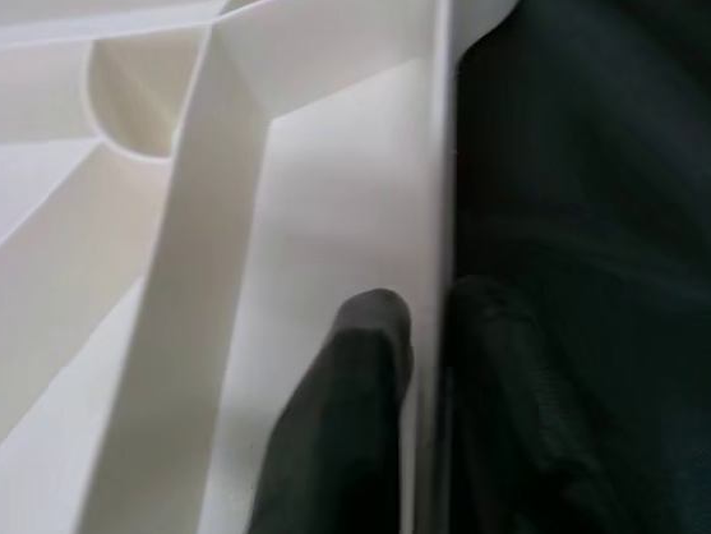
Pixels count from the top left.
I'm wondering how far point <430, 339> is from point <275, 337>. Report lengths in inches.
Approximately 2.0 inches.
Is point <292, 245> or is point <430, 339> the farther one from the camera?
Point <292, 245> is deeper.
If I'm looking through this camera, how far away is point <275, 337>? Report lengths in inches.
It's about 5.0 inches away.
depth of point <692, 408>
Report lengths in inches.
3.6 inches.
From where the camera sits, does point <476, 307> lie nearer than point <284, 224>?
Yes
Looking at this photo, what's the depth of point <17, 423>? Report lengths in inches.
Around 5.2 inches.
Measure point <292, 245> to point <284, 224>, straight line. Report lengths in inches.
Straight line: 0.3 inches.
